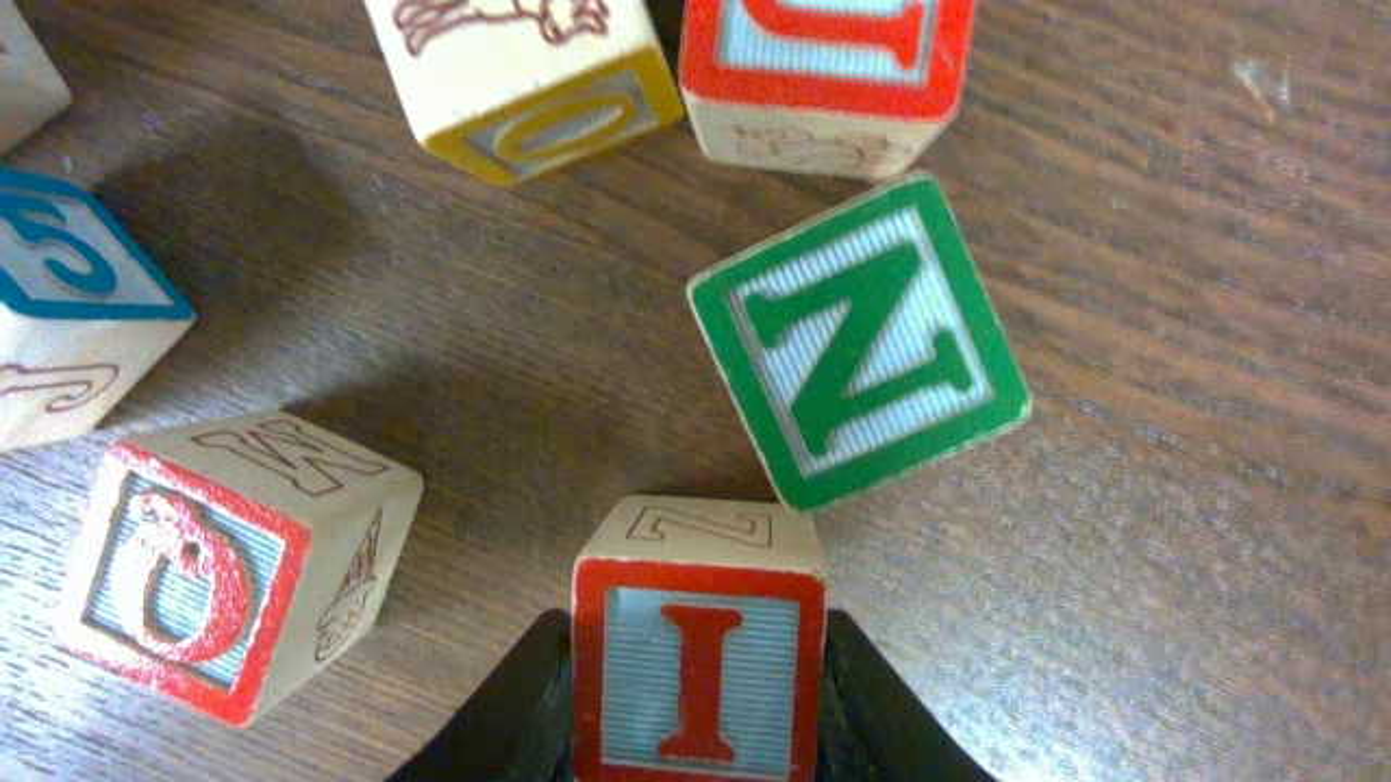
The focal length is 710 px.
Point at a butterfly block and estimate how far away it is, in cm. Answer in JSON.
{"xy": [248, 518], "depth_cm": 8.8}
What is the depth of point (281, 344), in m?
0.117
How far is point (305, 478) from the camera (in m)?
0.097
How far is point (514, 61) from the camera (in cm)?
7.9
